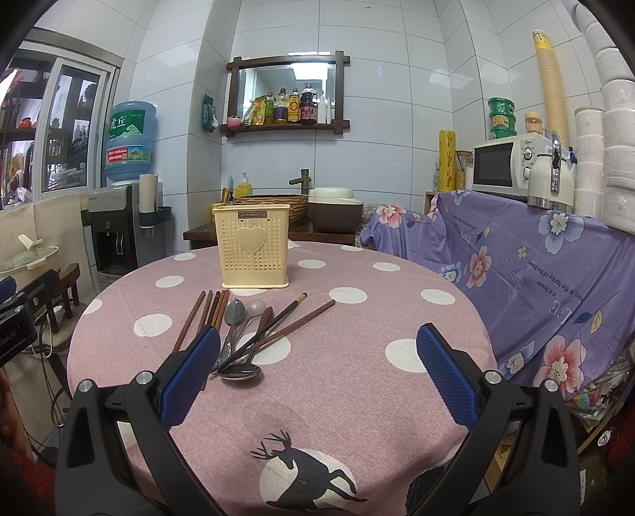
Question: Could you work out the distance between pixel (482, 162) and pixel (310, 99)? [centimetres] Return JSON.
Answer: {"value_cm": 95.4}

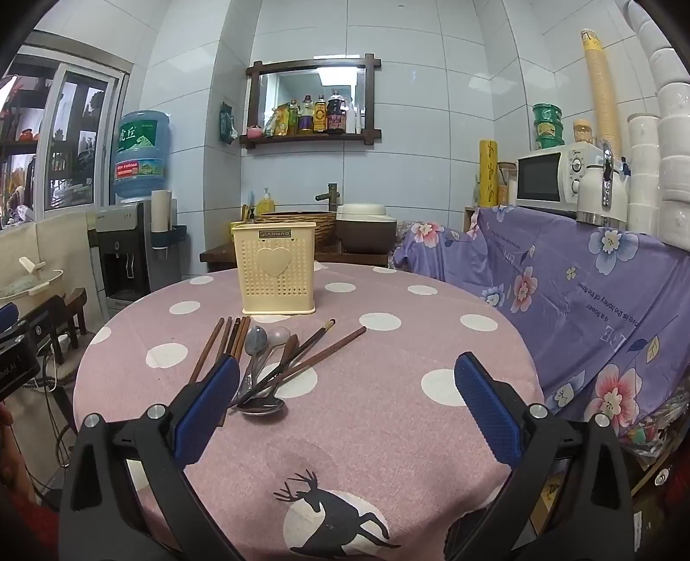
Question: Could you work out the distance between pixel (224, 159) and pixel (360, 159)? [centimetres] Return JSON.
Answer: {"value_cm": 71.4}

